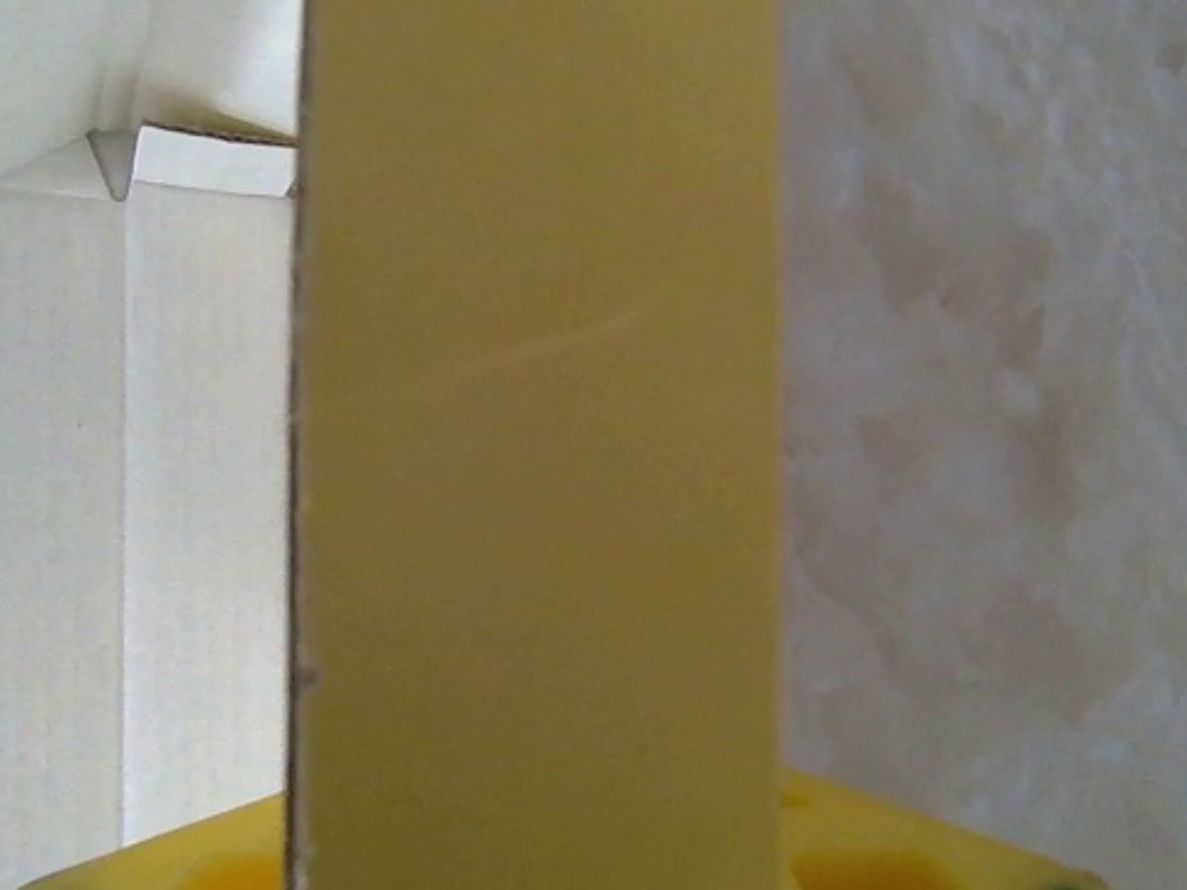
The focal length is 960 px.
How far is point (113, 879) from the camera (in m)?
0.066
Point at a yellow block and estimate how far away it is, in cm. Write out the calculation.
Location: (538, 477)
Opposite edges: (302, 423), (777, 423)
Size in the image = 777 - 302 = 475 px
Actual size ≈ 2.4 cm
Depth = focal length · actual size / size in the image = 960 · 2.4 / 475 = 4.9 cm
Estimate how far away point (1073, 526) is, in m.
0.267
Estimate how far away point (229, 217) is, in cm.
16.6
